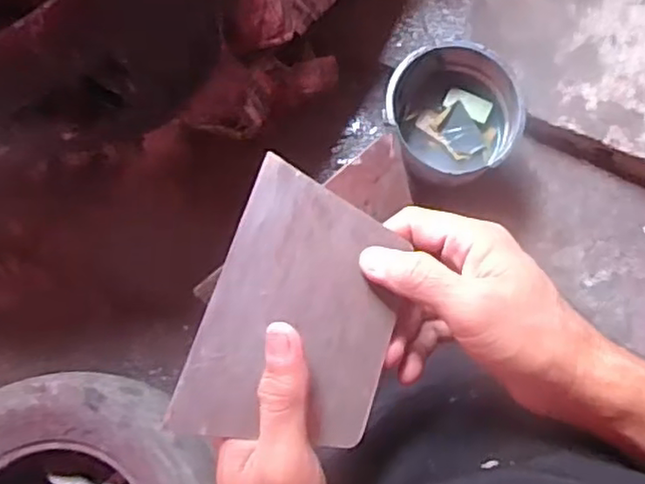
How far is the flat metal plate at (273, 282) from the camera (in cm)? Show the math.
Edges: (283, 159), (179, 434)
Actual span ≈ 15.4 cm
Span in pixels = sqrt((283 - 179)^2 + (434 - 159)^2) = 294 px
Focal length ≈ 670 px
Distance from the camera = focal length * actual span / span in pixels = 670 * 15.4 / 294 = 35.1 cm
